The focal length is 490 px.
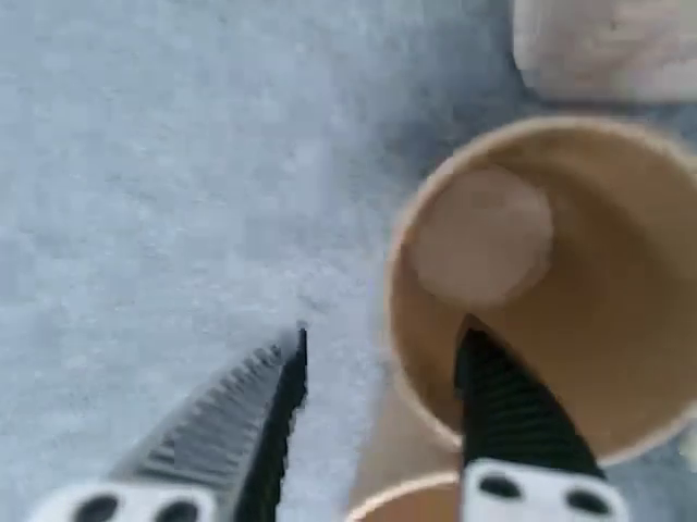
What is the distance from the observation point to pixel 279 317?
202mm

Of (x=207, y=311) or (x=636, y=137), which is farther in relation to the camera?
(x=207, y=311)

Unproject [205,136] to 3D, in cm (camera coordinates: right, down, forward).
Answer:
(-5.1, -4.6, 19.0)

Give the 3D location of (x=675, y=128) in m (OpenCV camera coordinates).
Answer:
(0.120, -0.045, 0.175)

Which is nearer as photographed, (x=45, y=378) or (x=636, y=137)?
(x=636, y=137)

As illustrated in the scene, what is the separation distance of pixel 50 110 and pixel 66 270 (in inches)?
2.55

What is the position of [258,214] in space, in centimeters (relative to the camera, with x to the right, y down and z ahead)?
(-3.1, -1.6, 19.3)

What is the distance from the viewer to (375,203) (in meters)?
0.191

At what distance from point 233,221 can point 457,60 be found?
0.102 metres

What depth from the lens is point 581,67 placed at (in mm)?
166

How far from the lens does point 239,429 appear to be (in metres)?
0.093

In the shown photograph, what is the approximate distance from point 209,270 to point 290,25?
9.8cm

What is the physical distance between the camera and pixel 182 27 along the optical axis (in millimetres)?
184

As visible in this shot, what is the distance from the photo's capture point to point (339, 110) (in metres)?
0.182

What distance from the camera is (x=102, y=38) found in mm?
189

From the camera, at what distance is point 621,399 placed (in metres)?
0.115

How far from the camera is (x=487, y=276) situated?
19.0cm

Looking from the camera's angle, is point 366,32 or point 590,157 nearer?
point 590,157

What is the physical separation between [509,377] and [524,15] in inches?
4.94

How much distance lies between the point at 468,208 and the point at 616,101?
62 millimetres

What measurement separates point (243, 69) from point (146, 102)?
0.041m
